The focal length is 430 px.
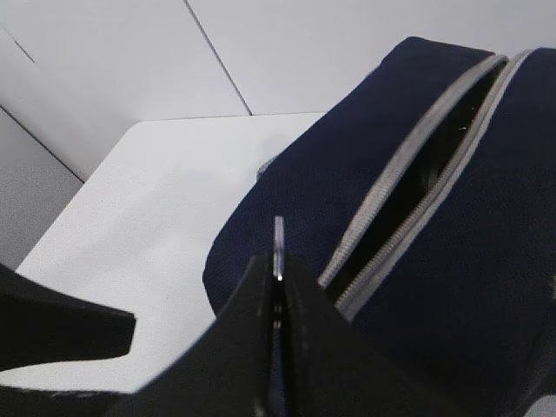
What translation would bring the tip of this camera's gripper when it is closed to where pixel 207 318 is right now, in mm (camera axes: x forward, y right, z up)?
(330, -76, -107)

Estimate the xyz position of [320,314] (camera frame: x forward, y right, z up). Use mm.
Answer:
(86, 8, -24)

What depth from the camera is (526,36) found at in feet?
1.45

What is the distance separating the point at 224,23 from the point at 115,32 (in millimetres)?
210

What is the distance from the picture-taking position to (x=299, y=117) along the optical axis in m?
0.62

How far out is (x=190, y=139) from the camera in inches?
28.05

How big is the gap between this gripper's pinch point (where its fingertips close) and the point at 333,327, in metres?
0.04

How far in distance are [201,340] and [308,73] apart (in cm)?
54.8

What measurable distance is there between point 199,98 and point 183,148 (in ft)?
0.31

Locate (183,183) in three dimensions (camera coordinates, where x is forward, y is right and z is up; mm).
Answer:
(635, -144, 13)

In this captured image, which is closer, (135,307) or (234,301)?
(234,301)

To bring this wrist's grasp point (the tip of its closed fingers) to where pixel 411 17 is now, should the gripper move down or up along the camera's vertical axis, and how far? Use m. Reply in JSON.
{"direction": "up", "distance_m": 0.218}

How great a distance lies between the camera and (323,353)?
0.238ft

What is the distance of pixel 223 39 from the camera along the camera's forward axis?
60.1 cm

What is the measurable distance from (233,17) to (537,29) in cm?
35.4

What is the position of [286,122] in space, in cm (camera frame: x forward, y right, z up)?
(62.8, 0.9, 10.4)

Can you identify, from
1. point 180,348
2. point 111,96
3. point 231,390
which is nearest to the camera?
point 231,390

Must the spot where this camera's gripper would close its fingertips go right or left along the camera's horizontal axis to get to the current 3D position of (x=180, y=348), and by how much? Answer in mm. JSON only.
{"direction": "left", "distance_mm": 102}

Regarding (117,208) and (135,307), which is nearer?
(135,307)

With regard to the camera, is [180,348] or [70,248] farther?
[70,248]

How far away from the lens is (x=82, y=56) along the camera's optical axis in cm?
75.9

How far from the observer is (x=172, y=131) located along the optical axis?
0.76 meters

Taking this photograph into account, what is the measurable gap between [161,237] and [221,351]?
523mm

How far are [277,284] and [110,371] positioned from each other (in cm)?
43.5

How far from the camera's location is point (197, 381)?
0.06 m

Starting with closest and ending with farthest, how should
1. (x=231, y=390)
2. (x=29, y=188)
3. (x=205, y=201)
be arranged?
(x=231, y=390)
(x=205, y=201)
(x=29, y=188)

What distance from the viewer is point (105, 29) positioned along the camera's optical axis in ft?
2.23
